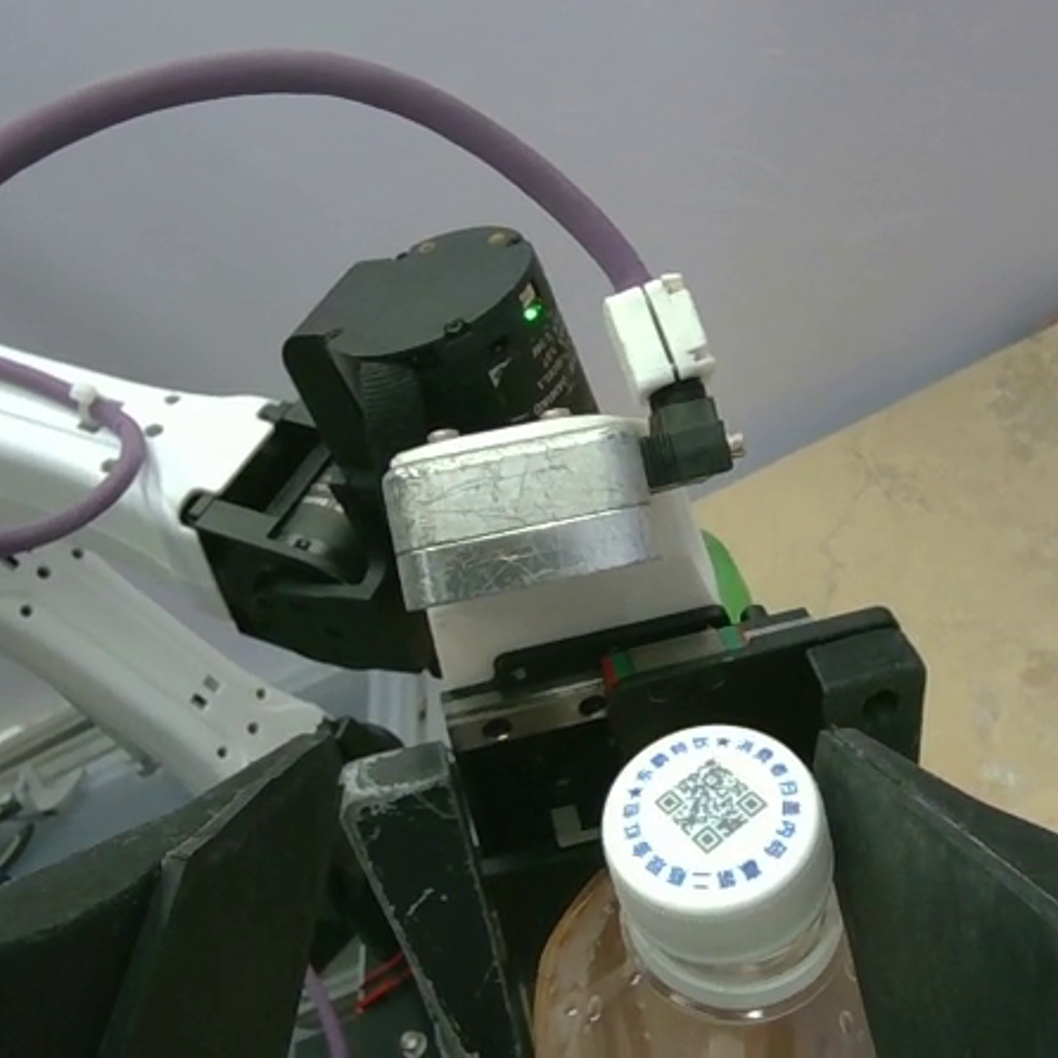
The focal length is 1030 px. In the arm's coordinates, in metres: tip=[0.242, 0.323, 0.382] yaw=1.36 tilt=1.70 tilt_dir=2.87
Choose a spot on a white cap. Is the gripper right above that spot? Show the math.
White cap: at (717, 850)
Going straight down, the gripper lands: below the picture
Gap right in the picture ≈ 0.017 m
Gap up in the picture ≈ -0.019 m (as if seen from straight overhead; perspective puts the point's pixel above the landing spot)
Picture right, in the arm's axes = (cos(yaw), sin(yaw)) = (cos(1.36), sin(1.36)) = (0.209, 0.978)
Picture up, in the arm's axes = (-sin(yaw), cos(yaw)) = (-0.978, 0.209)
Move = gap right × picture right + gap up × picture up = 0.017 × (0.209, 0.978) + (-0.019) × (-0.978, 0.209) = (0.022, 0.013) m
Target = tip + move = (0.242, 0.323) + (0.022, 0.013) = (0.264, 0.336) m
Length of the move = √(0.022² + 0.013²) = 0.026 m
Lined up (within 0.02 m)? 0.026 ≥ 0.02, so no
